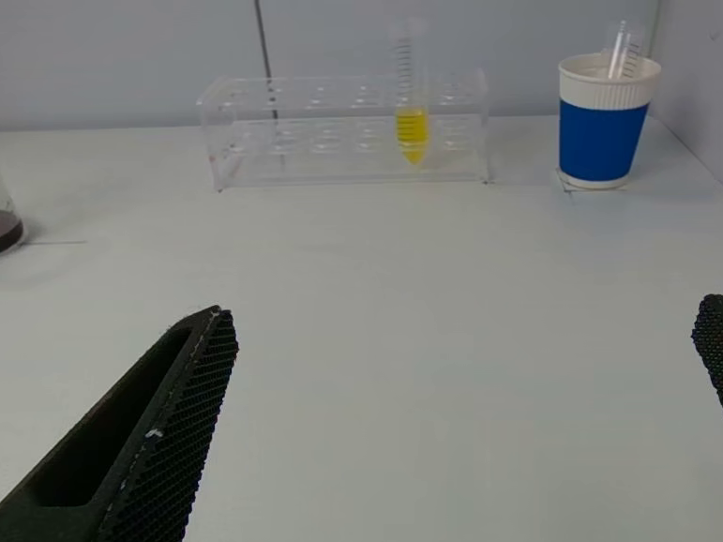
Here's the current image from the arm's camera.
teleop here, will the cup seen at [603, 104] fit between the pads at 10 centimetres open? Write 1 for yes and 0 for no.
1

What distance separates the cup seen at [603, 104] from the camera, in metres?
0.453 metres

